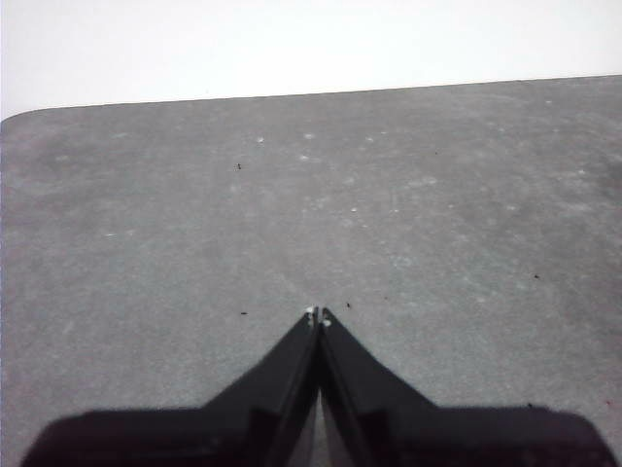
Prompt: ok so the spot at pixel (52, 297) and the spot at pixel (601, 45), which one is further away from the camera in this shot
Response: The spot at pixel (601, 45).

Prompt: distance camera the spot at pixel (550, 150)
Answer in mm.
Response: 539mm.

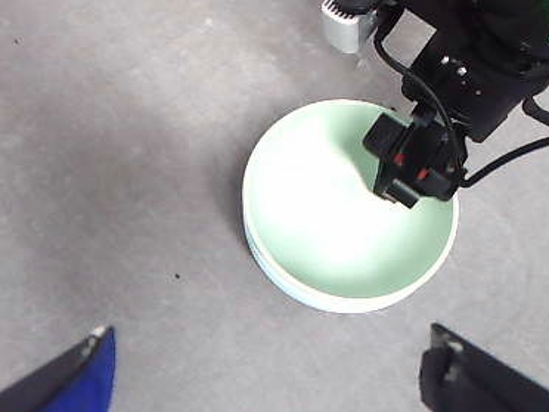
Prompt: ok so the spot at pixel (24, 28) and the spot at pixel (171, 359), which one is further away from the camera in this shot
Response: The spot at pixel (24, 28).

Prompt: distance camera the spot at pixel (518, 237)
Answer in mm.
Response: 507mm.

